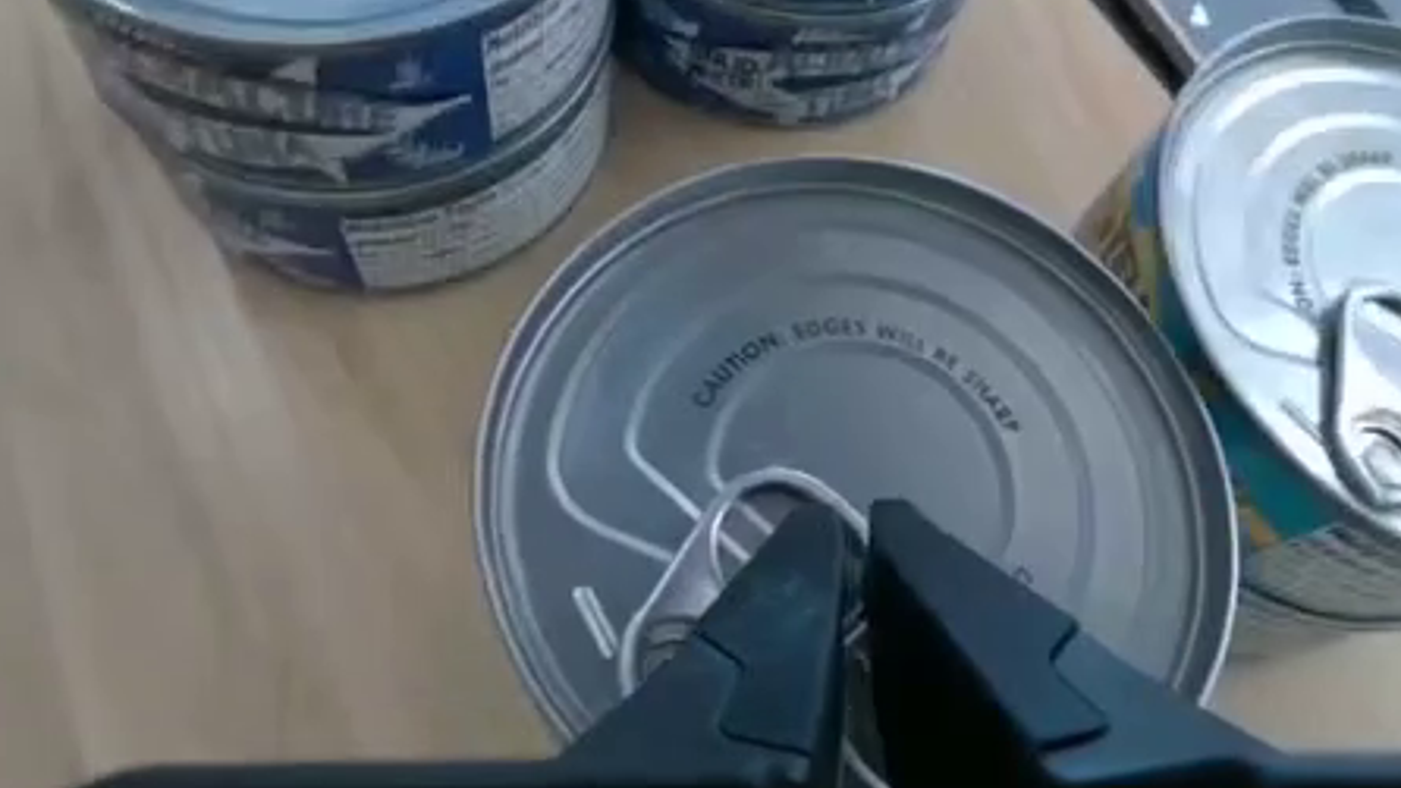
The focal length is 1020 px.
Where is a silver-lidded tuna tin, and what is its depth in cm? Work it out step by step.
Location: (827, 321)
Opposite edges: (479, 458), (1204, 417)
Size in the image = sqrt((1204 - 479)^2 + (458 - 417)^2) = 726 px
Actual size ≈ 8.6 cm
Distance from the camera = focal length * actual size / size in the image = 1020 * 8.6 / 726 = 12.1 cm
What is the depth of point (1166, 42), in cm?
25.1
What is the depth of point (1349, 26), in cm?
15.3
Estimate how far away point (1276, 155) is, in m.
0.144
